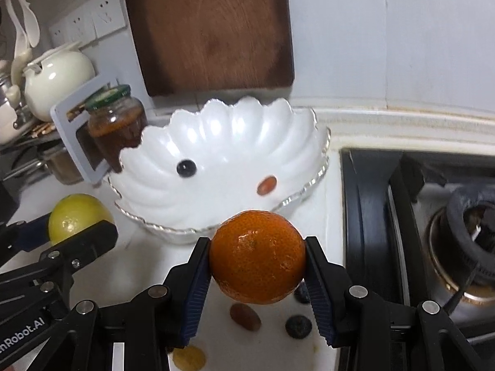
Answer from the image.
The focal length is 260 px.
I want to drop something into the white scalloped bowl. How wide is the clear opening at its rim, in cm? 26.6
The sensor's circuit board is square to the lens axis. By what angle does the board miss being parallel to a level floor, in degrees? 50
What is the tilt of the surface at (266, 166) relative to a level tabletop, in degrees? 2
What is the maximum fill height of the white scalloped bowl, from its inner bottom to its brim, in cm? 6.0
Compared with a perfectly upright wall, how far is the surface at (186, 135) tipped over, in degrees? 40
